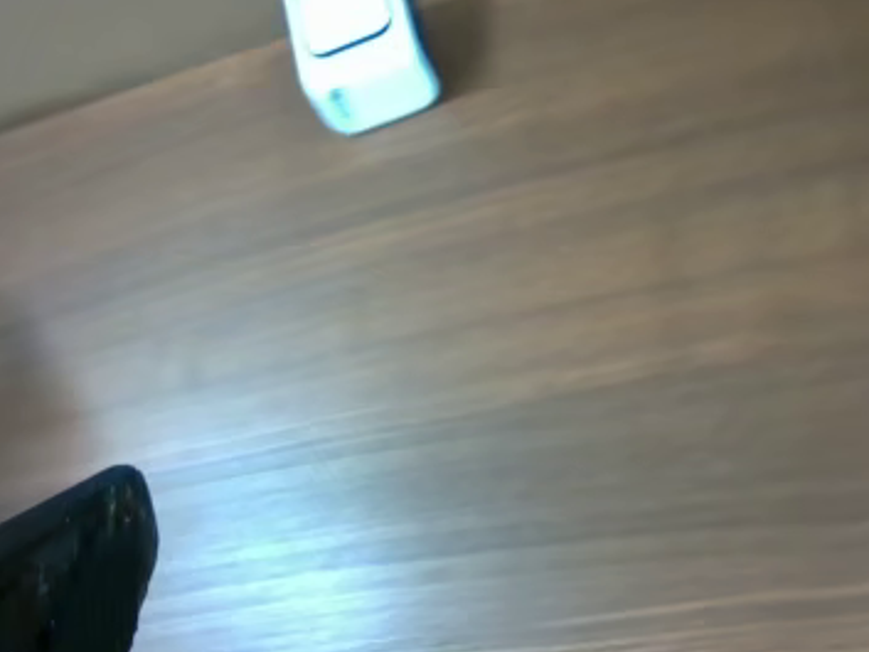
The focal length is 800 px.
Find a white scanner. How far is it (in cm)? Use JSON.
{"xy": [363, 67], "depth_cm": 57.2}
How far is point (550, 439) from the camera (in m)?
0.45
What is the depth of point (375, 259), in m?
0.55
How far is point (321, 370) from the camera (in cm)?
51.8
